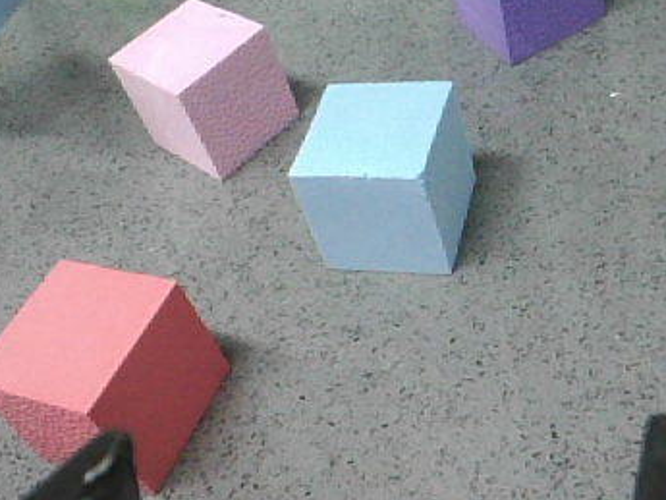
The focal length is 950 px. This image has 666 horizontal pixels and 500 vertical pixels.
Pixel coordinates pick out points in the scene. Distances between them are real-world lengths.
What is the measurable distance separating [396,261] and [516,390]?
83 mm

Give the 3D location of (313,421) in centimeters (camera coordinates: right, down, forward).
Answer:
(-0.8, 6.9, 38.3)

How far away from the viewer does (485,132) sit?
469 mm

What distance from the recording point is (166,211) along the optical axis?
0.496 m

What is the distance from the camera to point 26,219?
0.524m

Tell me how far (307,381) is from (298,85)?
0.204 m

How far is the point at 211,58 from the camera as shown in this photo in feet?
1.539

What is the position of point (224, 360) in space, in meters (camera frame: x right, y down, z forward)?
(-0.046, 0.047, 0.408)

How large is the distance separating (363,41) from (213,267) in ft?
0.574

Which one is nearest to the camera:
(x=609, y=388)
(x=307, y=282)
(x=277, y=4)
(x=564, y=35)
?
(x=609, y=388)

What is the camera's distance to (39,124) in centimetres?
58.3

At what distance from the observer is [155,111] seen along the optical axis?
497mm

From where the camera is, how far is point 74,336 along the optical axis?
1.204ft

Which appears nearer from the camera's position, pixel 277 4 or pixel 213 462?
pixel 213 462

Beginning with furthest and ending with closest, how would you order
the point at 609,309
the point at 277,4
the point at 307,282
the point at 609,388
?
the point at 277,4
the point at 307,282
the point at 609,309
the point at 609,388

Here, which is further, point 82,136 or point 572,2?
point 82,136

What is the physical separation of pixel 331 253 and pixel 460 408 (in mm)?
97

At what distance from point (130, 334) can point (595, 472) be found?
0.579ft

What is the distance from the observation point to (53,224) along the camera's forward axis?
0.515 m

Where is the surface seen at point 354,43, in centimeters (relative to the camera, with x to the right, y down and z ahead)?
(1.2, -12.0, 55.0)

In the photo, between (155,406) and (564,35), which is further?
(564,35)

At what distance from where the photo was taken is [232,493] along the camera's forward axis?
0.371m

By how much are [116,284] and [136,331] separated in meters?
0.028
